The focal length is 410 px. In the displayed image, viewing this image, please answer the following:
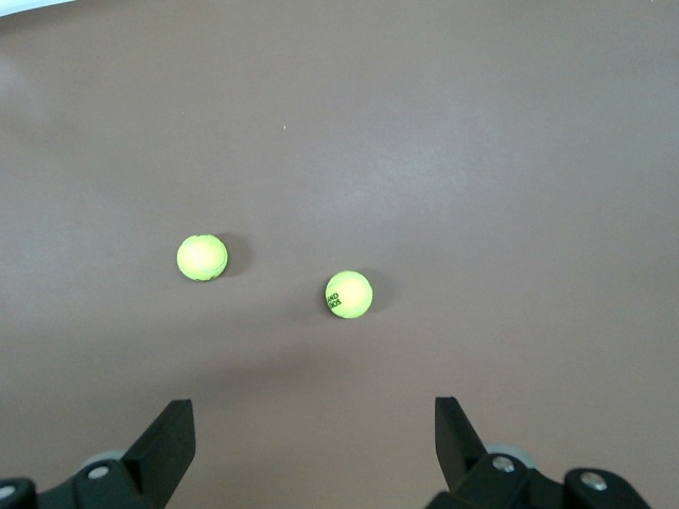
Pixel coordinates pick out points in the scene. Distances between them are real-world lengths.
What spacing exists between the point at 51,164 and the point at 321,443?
59.0 centimetres

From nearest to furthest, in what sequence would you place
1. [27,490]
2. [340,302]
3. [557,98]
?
1. [27,490]
2. [340,302]
3. [557,98]

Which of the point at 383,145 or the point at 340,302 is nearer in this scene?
the point at 340,302

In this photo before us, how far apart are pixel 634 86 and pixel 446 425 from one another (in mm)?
690

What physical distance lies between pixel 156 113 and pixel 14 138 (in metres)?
0.215

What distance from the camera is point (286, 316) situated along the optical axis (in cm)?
62.6

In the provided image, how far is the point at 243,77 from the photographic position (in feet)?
1.978

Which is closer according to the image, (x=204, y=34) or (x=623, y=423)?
(x=204, y=34)

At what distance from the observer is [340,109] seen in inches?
23.88

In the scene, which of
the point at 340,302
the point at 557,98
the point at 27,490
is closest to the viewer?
the point at 27,490

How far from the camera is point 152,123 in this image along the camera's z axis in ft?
1.989

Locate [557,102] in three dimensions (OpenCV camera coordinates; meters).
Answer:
(0.321, -0.230, 0.607)

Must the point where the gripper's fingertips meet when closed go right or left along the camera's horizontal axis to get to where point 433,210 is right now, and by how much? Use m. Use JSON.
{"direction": "right", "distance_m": 0.148}

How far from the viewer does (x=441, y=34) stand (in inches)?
23.64

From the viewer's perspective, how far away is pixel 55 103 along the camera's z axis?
0.603 meters

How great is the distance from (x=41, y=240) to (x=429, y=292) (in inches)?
23.29

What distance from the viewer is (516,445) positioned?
64.0 cm

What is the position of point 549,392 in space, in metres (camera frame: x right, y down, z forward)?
(0.322, 0.213, 0.635)

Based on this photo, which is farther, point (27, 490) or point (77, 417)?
point (77, 417)

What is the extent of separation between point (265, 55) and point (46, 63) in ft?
1.062

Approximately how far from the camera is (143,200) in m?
0.613

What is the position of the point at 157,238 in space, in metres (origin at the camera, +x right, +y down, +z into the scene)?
(-0.278, -0.027, 0.617)

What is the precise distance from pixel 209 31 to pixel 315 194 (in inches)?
11.23

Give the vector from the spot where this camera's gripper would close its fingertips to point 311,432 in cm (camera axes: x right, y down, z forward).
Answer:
(-3.7, 21.5, 47.4)

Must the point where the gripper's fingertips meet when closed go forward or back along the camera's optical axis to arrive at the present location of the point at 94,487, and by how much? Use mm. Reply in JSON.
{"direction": "back", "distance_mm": 66}

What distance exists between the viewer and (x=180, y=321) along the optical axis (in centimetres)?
62.5

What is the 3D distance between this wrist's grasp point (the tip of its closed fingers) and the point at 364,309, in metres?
0.414
